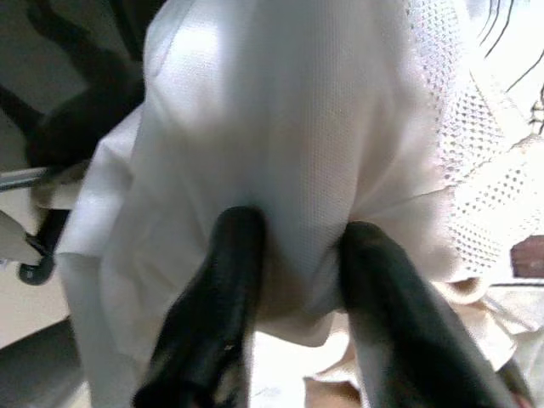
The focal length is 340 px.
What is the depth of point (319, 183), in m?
0.080
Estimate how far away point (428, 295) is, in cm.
6.5
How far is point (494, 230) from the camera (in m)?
0.114
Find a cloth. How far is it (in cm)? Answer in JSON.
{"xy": [308, 110], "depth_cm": 7.9}
